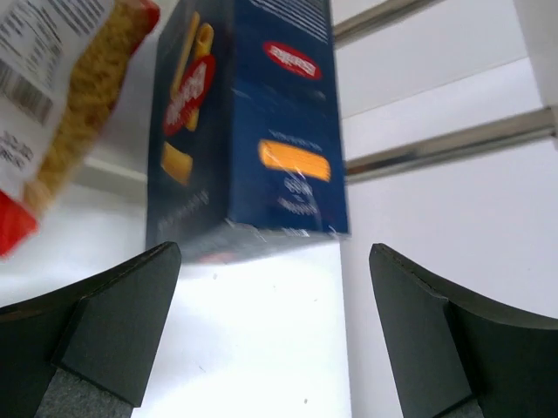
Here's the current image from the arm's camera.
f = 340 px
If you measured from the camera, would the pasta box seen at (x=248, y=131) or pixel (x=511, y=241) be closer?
pasta box seen at (x=248, y=131)

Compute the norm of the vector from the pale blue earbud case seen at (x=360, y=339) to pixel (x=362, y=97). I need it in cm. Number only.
No pale blue earbud case in view.

